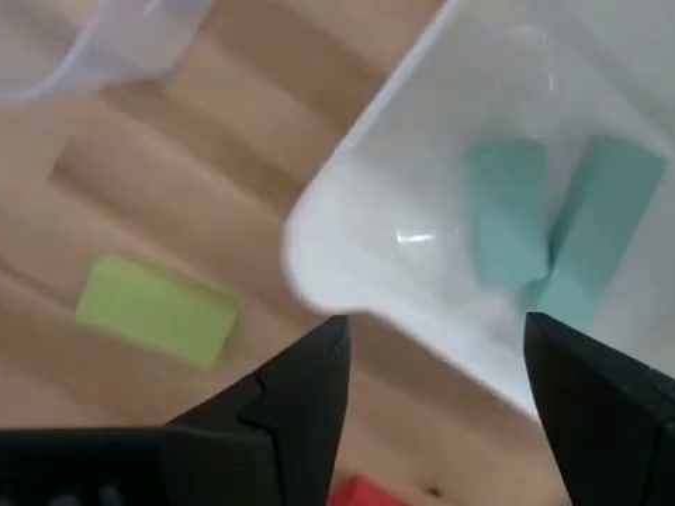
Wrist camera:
The teal block at pixel x=508, y=163 is the target. Which way does the white bin at pixel x=27, y=48 have to move in the image to reach it, right or left?
right

gripper too close to the yellow-green block at pixel x=170, y=315. which way should it move sideways, left or right?
right

If the yellow-green block at pixel x=170, y=315 were slid to the white bin at pixel x=27, y=48, which way would it move in the image, down or up?
up

As seen in this image, should the gripper go down or up to get clear of the teal block at pixel x=508, y=163?
down

